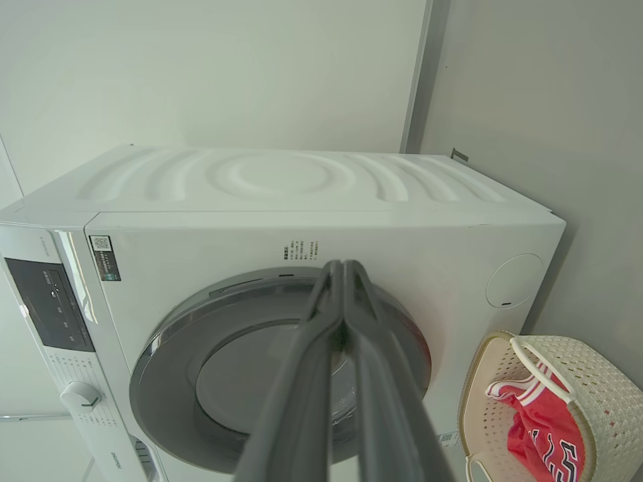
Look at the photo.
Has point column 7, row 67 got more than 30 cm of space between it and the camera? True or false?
True
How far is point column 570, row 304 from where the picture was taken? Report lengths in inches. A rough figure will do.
19 in
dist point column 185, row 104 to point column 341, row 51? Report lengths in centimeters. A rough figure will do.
43 cm
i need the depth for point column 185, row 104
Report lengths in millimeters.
904 mm
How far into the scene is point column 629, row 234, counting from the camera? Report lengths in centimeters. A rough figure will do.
41 cm
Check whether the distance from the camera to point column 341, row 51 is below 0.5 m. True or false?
False
